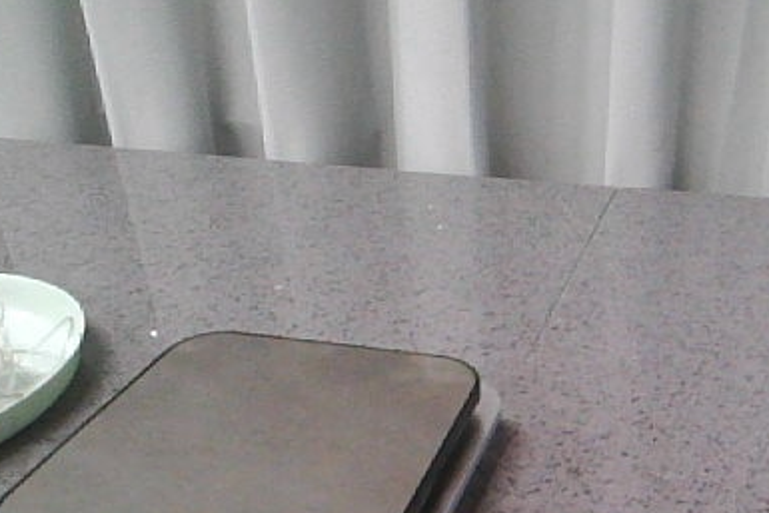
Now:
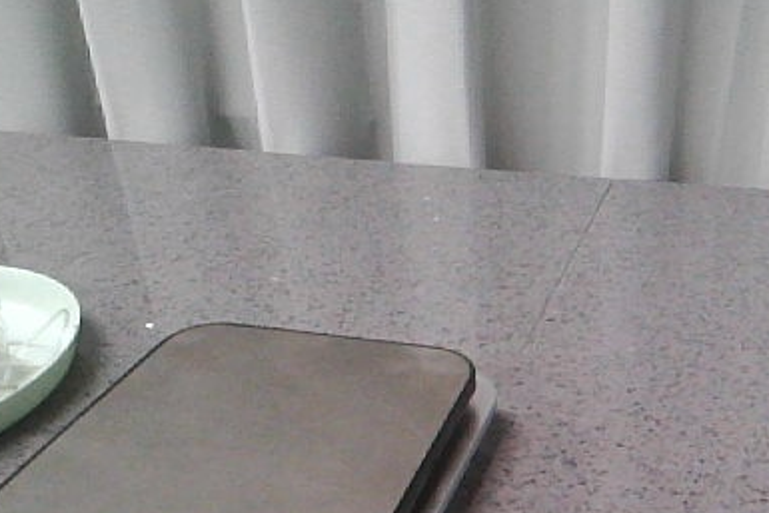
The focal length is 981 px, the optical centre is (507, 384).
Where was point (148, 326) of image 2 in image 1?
[152, 334]
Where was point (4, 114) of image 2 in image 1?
[9, 122]
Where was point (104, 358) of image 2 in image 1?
[108, 366]
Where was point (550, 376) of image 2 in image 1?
[554, 384]
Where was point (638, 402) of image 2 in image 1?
[642, 411]
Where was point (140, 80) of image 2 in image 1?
[145, 89]
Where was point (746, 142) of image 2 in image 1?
[749, 151]
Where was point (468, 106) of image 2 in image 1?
[472, 115]
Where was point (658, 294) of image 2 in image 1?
[662, 302]
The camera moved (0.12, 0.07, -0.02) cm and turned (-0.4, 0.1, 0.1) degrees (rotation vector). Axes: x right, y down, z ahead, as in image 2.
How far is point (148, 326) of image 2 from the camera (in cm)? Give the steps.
Match in image 1: (152, 334)
Lens distortion: small
Corrected for the turn = (152, 334) rotated by (0.4, -0.1, -0.1) degrees = (150, 328)
Shift in x = 150 − 148 = 2 px, too small to triangulate
Depth by eye ≈ 51.0 cm
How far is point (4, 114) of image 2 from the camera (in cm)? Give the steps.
Match in image 1: (9, 122)
Lens distortion: small
Corrected for the turn = (9, 122) rotated by (0.4, -0.1, -0.1) degrees = (5, 115)
Shift in x = 5 − 4 = 1 px, too small to triangulate
Depth by eye ≈ 79.5 cm
